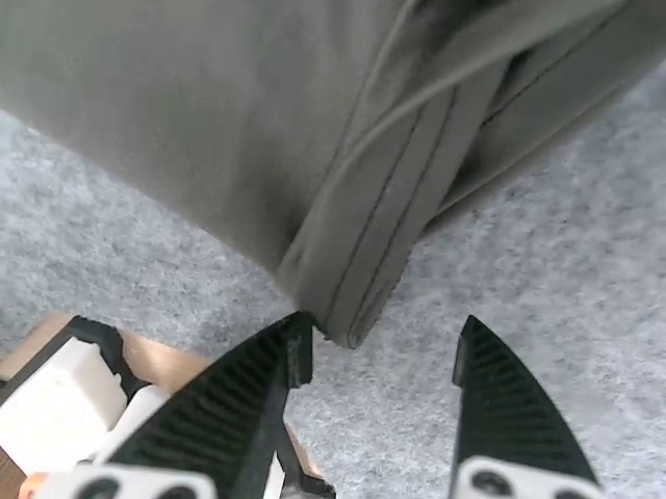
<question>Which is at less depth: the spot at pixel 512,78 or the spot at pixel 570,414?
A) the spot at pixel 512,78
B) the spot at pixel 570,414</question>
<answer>A) the spot at pixel 512,78</answer>
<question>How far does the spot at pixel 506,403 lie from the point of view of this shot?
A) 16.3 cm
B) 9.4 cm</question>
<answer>B) 9.4 cm</answer>
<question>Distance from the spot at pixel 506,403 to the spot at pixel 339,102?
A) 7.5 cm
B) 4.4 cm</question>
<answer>A) 7.5 cm</answer>
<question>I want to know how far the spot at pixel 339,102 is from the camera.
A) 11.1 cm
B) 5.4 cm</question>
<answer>A) 11.1 cm</answer>
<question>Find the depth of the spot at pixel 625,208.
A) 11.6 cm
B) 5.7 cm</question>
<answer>A) 11.6 cm</answer>
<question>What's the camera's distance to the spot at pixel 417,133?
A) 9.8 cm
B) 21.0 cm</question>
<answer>A) 9.8 cm</answer>
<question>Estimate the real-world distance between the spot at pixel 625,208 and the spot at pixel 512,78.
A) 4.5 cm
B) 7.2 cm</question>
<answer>A) 4.5 cm</answer>
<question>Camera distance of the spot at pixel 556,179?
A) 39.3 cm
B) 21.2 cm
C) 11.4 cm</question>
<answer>C) 11.4 cm</answer>
